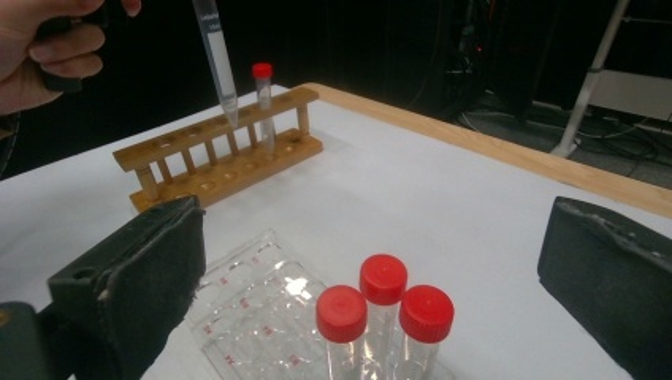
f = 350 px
Between the wooden rack at 232,171 and the image centre, which has the larger pixel x-coordinate, the object or the centre? -> The centre.
If a hand at the photo's centre retreats from the wooden rack at 232,171, does it go right or left? -> Right.
